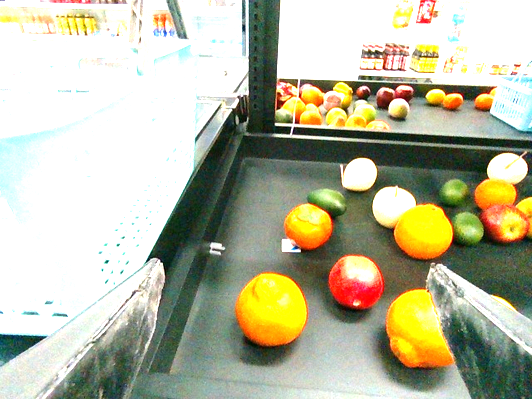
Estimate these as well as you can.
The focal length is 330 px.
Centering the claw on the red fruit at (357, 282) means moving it 127mm to the right and 277mm down.
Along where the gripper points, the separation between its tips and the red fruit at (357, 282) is 288mm.
